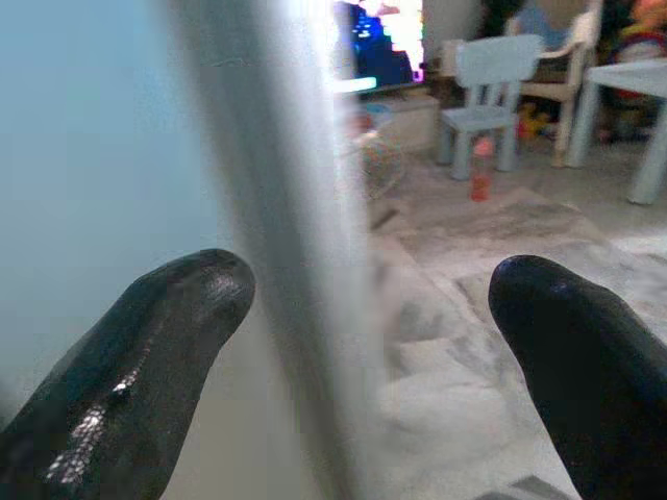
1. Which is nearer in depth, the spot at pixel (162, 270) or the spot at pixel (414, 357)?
Should be the spot at pixel (162, 270).
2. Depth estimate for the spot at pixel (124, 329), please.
Approximately 2.5 inches.
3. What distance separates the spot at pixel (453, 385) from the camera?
About 41.5 inches.
